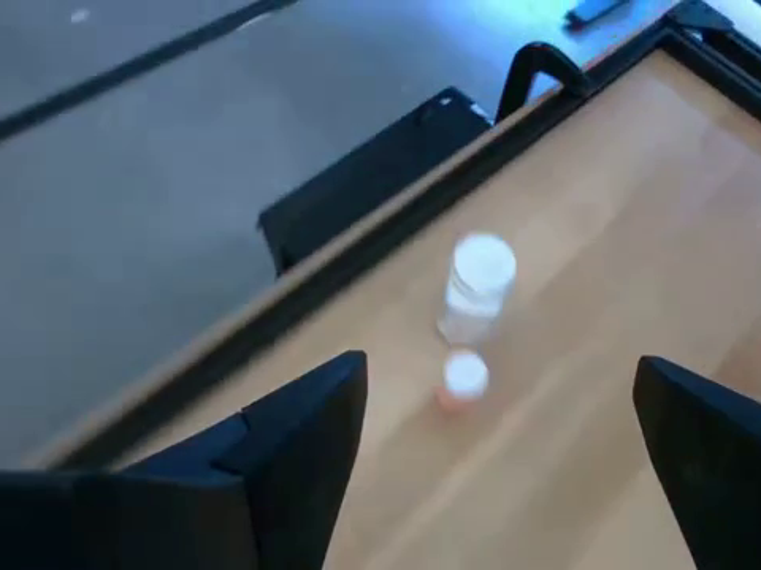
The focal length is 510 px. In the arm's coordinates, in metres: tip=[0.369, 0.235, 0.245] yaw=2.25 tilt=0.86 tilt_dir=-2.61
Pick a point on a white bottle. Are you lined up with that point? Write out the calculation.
White bottle: pixel (481, 274)
Spot straight below the gripper: (408, 506)
Offset right in the picture ≈ 0.031 m
Offset up in the picture ≈ 0.123 m
Picture right, in the arm's axes = (cos(yaw), sin(yaw)) = (cos(2.25), sin(2.25)) = (-0.628, 0.778)
Picture up, in the arm's axes = (-sin(yaw), cos(yaw)) = (-0.778, -0.628)
Move = offset right * picture right + offset up * picture up = 0.031 * (-0.628, 0.778) + 0.123 * (-0.778, -0.628) = (-0.115, -0.053) m
New position = tip + move = (0.369, 0.235) + (-0.115, -0.053) = (0.254, 0.182) m
Distance to move = sqrt((-0.115)^2 + (-0.053)^2) = 0.127 m
Lined up (within 0.02 m)? 0.127 >= 0.02, so no
